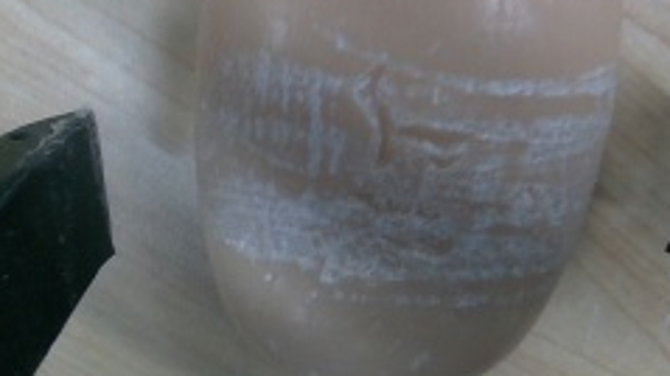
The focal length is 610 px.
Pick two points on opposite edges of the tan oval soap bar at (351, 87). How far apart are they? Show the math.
Physical span ~ 4.9 cm
Endpoints: (200, 76), (611, 108)
Apparent span = sqrt((611 - 200)**2 + (108 - 76)**2) = 412 px
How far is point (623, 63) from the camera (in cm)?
9.9
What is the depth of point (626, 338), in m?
0.120
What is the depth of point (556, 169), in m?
0.072
